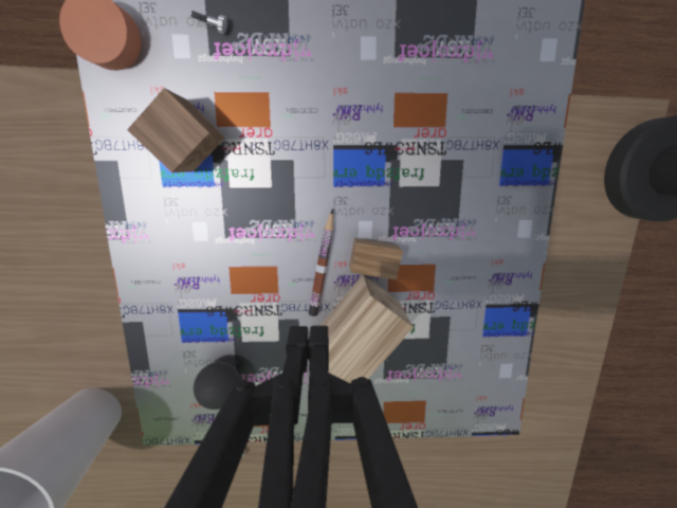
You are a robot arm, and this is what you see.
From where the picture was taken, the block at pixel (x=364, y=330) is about 27.7 centimeters away.
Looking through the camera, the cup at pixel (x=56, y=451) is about 26.9 centimeters away.
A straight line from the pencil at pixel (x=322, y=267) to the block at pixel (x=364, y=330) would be 7.1 centimeters long.
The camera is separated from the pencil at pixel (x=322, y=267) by 31.2 centimeters.
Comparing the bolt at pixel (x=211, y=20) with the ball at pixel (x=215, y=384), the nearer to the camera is the bolt.
